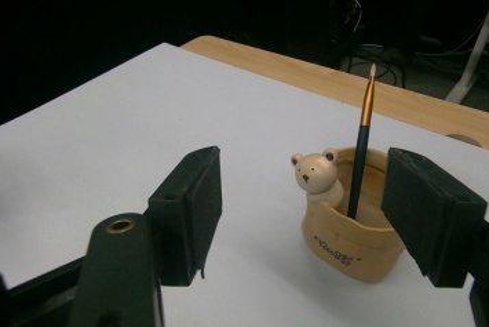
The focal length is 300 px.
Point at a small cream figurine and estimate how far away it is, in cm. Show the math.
Pixel: (317, 171)
Opposite edges: (313, 153), (321, 200)
Size in pixels = √((321 - 313)² + (200 - 153)²) = 48 px
Physical size ≈ 3.1 cm
Distance = focal length · physical size / size in pixels = 300 · 3.1 / 48 = 19.4 cm
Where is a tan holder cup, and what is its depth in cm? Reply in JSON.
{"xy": [357, 244], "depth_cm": 19.5}
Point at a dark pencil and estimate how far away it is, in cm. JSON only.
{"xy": [356, 188], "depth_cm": 21.4}
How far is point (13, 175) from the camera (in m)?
0.36
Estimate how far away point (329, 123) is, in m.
0.37
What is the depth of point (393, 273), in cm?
23.7
